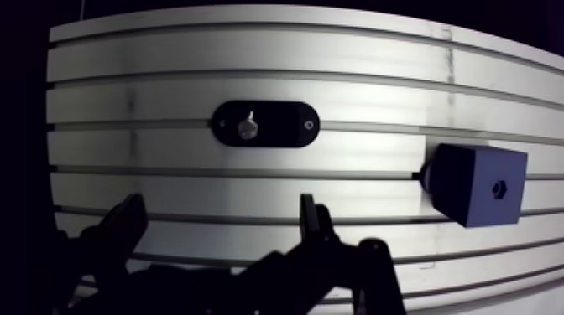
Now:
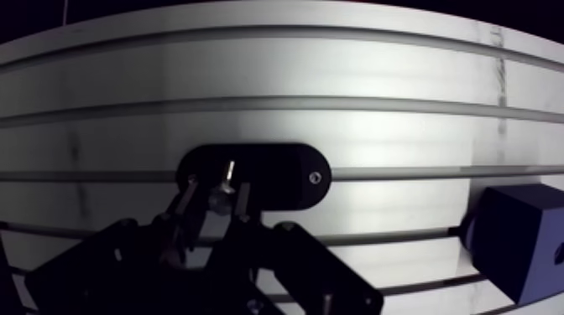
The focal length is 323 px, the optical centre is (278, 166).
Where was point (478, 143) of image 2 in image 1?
[432, 109]
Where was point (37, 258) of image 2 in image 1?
[83, 195]
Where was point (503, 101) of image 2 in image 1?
[452, 80]
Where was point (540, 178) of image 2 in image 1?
[488, 142]
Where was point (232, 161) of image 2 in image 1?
[251, 111]
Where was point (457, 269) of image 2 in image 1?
[421, 209]
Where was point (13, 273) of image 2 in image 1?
[56, 212]
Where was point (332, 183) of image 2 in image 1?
[320, 131]
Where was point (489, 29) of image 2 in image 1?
[441, 27]
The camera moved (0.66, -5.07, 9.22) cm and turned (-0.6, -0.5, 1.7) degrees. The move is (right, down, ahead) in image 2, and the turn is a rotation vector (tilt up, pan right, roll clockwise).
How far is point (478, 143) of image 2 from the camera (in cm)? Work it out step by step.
In image 1: (432, 109)
Lens distortion: too large to triangulate
Estimated depth ≈ 21.9 cm
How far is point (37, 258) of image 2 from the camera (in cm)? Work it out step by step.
In image 1: (83, 195)
Lens distortion: too large to triangulate
Estimated depth ≈ 23.3 cm
